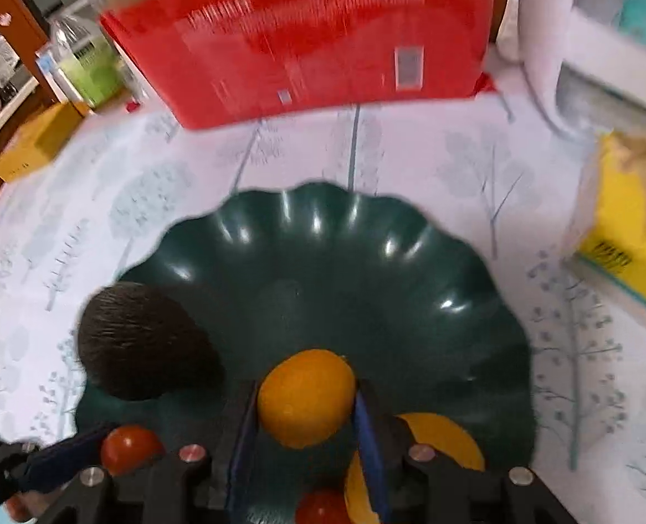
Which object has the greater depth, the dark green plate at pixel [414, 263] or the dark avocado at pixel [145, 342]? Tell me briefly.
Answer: The dark green plate is further away.
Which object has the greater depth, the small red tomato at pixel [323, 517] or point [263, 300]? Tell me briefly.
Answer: Point [263, 300] is further away.
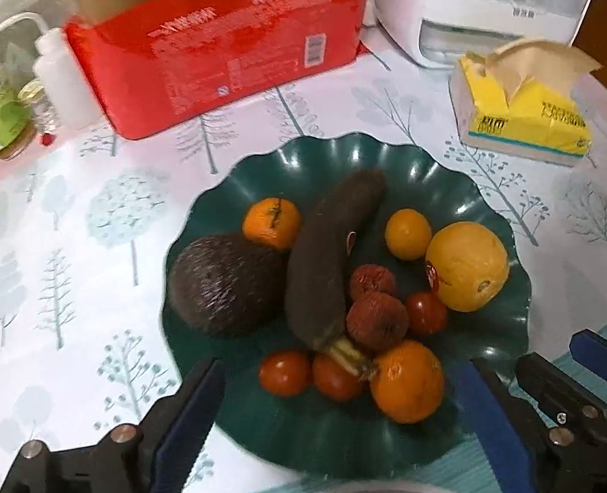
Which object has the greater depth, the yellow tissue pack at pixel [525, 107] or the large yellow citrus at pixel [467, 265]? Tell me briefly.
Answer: The yellow tissue pack is further away.
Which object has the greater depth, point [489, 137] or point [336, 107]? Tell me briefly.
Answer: Point [336, 107] is further away.
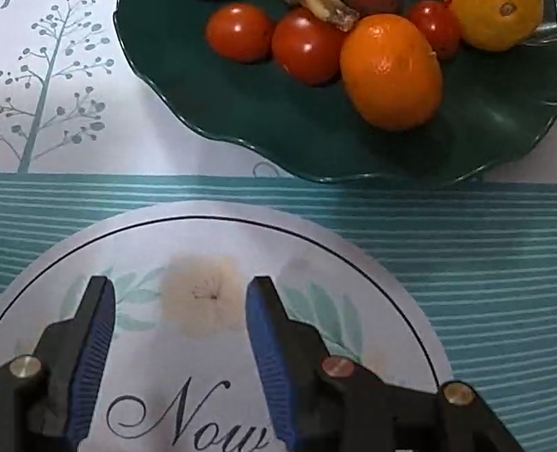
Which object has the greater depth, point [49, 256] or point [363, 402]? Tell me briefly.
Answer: Point [49, 256] is further away.
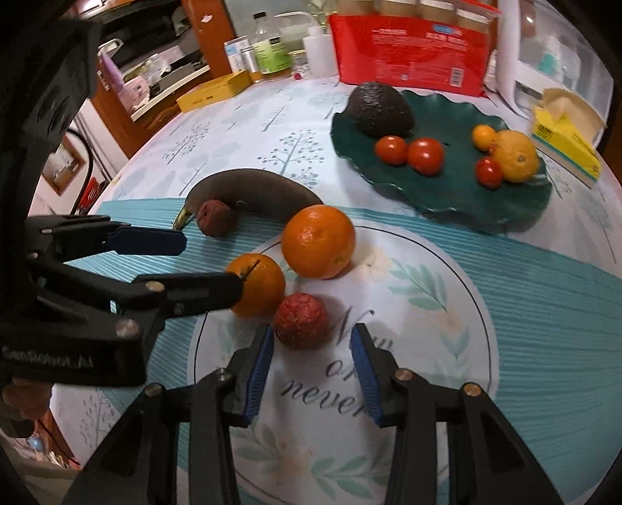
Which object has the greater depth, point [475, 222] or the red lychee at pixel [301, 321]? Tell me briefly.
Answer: Point [475, 222] is further away.
